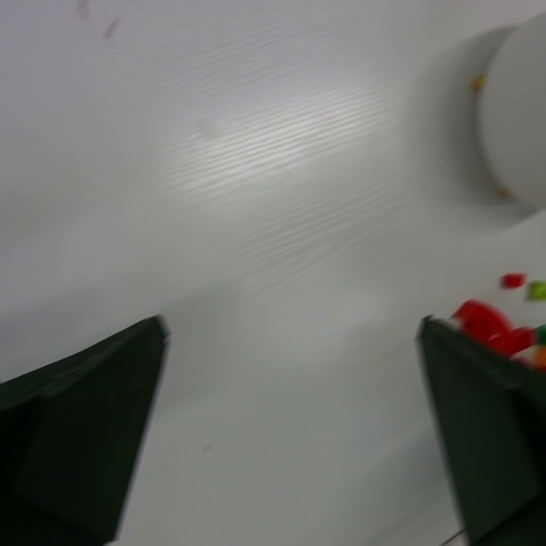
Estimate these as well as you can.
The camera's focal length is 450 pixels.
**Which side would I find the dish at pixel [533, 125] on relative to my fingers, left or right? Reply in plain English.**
To reach the dish at pixel [533, 125], the hand has to go right.

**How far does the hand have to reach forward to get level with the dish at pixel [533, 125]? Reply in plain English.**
In the gripper's forward direction, the gap from the tips to the dish at pixel [533, 125] measures 16.8 cm.

